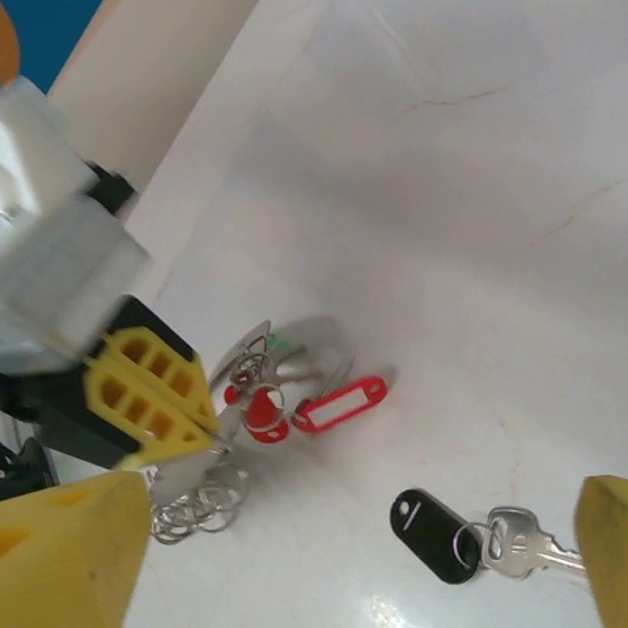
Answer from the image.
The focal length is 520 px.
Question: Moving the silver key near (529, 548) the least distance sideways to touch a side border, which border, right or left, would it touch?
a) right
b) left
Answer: a

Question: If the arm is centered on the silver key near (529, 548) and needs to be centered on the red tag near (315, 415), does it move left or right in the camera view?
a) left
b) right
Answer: a

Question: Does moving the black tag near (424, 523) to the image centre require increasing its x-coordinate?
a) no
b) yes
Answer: a

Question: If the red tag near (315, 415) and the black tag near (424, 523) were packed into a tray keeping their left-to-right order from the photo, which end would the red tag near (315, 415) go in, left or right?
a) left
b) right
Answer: a

